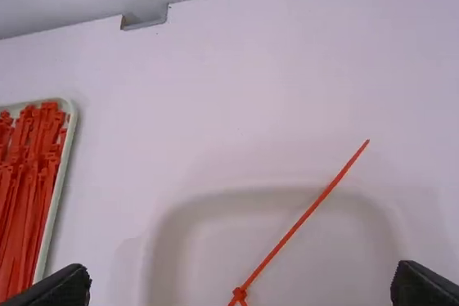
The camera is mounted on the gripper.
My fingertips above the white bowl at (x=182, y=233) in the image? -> No
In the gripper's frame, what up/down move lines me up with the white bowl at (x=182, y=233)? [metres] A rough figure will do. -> 0.10 metres down
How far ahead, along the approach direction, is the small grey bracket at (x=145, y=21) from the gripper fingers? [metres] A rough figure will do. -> 0.39 metres
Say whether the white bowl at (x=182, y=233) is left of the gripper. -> Yes
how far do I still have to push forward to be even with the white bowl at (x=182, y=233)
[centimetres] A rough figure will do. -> 15 centimetres
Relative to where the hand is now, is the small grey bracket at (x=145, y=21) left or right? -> Left
